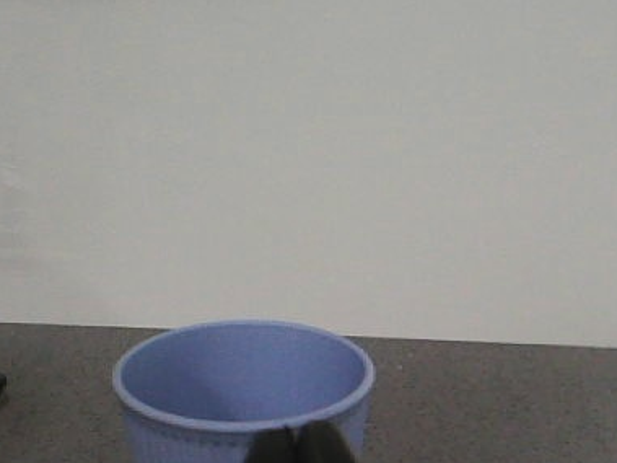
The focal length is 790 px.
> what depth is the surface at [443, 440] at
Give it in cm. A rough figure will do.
roughly 43 centimeters
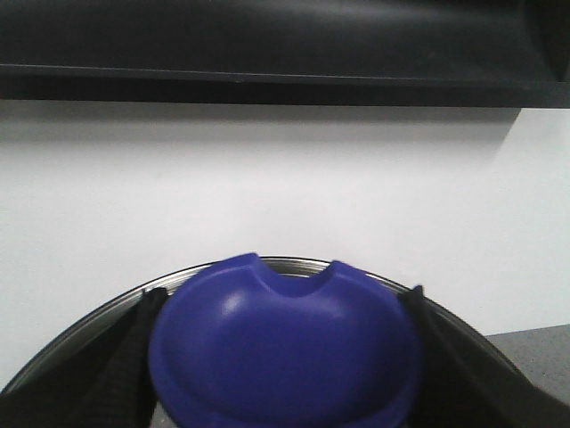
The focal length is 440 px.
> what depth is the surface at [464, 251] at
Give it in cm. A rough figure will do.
roughly 51 centimeters
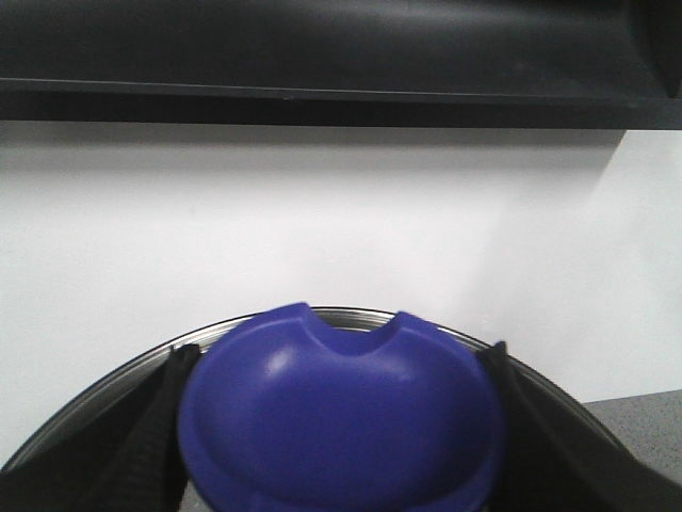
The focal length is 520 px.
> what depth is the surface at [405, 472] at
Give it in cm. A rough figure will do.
roughly 9 centimeters
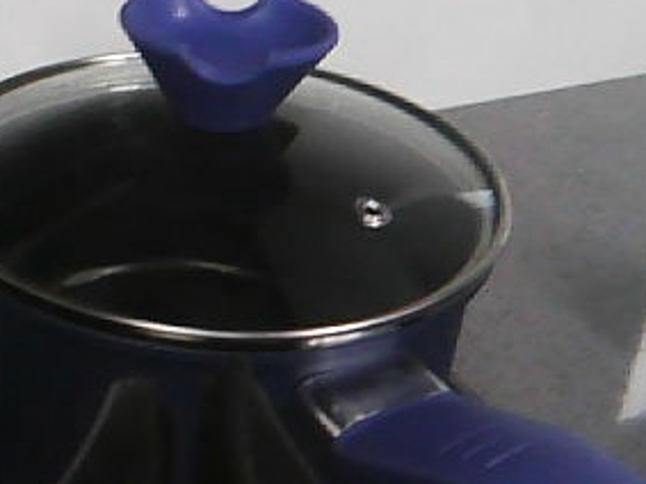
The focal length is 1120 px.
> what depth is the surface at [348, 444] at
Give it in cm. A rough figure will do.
roughly 27 centimeters
